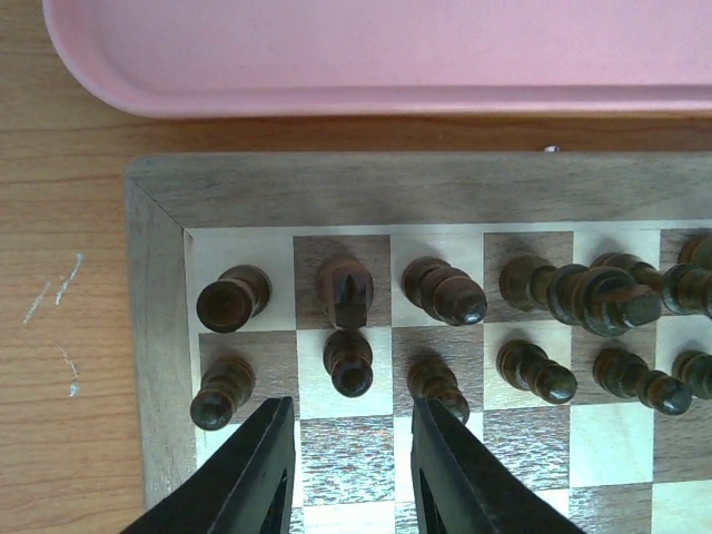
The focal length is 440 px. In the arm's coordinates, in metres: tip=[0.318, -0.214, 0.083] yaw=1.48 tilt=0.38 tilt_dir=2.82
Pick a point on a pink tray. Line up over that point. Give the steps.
Pink tray: pixel (157, 58)
Where the gripper would land: (348, 396)
Gap right in the image ~ -0.064 m
Gap up in the image ~ 0.105 m
Image right, in the arm's axes = (cos(yaw), sin(yaw)) = (cos(1.48), sin(1.48)) = (0.091, 0.996)
Image up, in the arm's axes = (-sin(yaw), cos(yaw)) = (-0.996, 0.091)
Move = gap right * image right + gap up * image up = -0.064 * (0.091, 0.996) + 0.105 * (-0.996, 0.091) = (-0.110, -0.054) m
Target = tip + move = (0.318, -0.214) + (-0.110, -0.054) = (0.208, -0.268) m
Distance to move = sqrt((-0.110)**2 + (-0.054)**2) = 0.123 m
Already lined up (within 0.02 m)? 0.123 >= 0.02, so no
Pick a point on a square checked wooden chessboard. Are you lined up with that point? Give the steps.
Square checked wooden chessboard: pixel (619, 466)
Where the gripper would land: (348, 396)
Gap right in the image ~ 0.097 m
Gap up in the image ~ -0.037 m
Image right, in the arm's axes = (cos(yaw), sin(yaw)) = (cos(1.48), sin(1.48)) = (0.091, 0.996)
Image up, in the arm's axes = (-sin(yaw), cos(yaw)) = (-0.996, 0.091)
Move = gap right * image right + gap up * image up = 0.097 * (0.091, 0.996) + (-0.037) * (-0.996, 0.091) = (0.046, 0.093) m
Target = tip + move = (0.318, -0.214) + (0.046, 0.093) = (0.364, -0.121) m
Distance to move = sqrt(0.046**2 + 0.093**2) = 0.104 m
Lined up (within 0.02 m)? 0.104 >= 0.02, so no
